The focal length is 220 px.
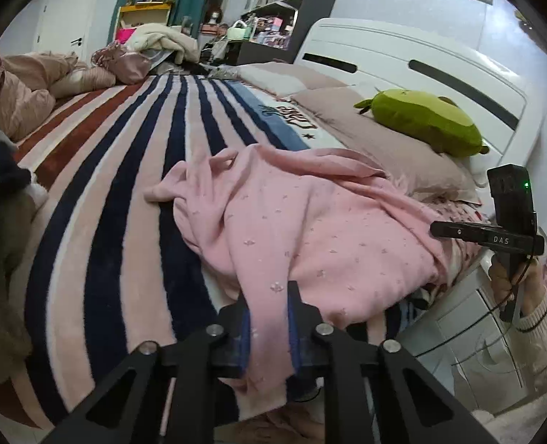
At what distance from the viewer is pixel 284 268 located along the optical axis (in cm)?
13.8

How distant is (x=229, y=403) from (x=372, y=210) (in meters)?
0.25

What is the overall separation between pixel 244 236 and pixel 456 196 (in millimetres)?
613

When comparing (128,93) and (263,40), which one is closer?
(128,93)

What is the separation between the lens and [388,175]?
0.40 metres

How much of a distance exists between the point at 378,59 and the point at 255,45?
83.7 cm

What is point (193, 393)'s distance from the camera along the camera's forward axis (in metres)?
0.04

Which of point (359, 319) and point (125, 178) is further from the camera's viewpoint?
point (125, 178)

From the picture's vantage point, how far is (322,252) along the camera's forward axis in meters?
0.17

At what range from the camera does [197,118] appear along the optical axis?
45.5 centimetres

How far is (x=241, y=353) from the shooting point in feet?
0.22

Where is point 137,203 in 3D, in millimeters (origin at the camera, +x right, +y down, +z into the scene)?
(-145, -21, 204)

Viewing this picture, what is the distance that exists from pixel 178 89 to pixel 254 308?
0.88m

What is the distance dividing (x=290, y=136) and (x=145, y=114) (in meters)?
0.36

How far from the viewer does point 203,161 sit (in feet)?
0.77

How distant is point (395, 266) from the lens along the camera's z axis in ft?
0.59

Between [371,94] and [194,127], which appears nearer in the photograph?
[194,127]

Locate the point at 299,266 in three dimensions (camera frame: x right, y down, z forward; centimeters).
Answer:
(1.9, 3.1, 15.3)

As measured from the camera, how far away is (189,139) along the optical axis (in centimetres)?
35.2

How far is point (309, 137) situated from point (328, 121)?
0.15 meters

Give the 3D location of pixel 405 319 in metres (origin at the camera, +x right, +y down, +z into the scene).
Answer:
(0.159, 0.114, 0.212)

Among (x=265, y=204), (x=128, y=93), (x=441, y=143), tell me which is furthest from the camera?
(x=128, y=93)

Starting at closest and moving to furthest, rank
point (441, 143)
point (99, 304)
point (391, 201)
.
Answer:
point (99, 304) → point (391, 201) → point (441, 143)
